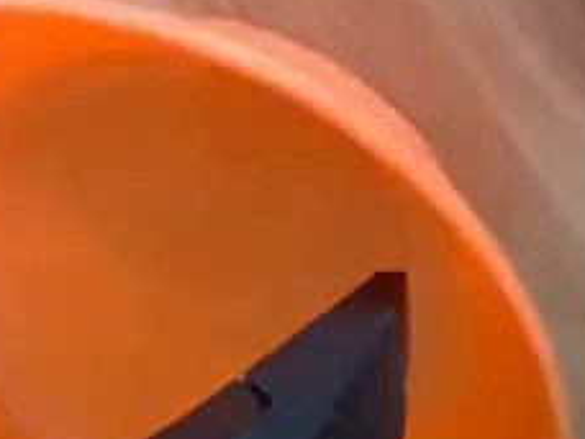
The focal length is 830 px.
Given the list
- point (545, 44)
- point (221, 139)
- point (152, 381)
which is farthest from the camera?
point (152, 381)

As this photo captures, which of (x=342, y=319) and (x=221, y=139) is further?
(x=221, y=139)

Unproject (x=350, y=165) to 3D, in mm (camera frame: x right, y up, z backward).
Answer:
(10, 9, -142)

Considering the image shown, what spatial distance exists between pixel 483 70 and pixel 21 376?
0.103 m

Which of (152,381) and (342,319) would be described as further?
(152,381)

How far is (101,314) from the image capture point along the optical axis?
164mm

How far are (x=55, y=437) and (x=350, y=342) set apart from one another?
10.8cm

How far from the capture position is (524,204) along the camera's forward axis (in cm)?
13.7

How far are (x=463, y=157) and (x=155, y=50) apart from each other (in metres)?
0.051

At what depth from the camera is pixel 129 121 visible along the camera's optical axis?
14.6 centimetres

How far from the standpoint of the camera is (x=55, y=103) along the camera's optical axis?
146 millimetres

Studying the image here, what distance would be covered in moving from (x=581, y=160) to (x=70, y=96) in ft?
0.271

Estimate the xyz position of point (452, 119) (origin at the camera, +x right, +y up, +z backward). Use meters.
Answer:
(0.025, 0.016, -0.133)

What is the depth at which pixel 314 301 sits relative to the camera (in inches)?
6.10

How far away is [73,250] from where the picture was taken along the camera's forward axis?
159 mm

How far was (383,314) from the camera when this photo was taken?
0.302 ft

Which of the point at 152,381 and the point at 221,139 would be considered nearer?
the point at 221,139

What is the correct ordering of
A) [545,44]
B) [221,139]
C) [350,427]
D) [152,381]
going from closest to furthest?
[350,427], [545,44], [221,139], [152,381]

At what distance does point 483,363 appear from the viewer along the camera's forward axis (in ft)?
0.465

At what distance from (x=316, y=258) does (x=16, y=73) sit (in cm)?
5.6

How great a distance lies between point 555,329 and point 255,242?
55mm

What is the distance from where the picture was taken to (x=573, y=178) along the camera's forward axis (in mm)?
133

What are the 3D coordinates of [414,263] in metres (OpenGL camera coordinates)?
(0.021, -0.008, -0.147)
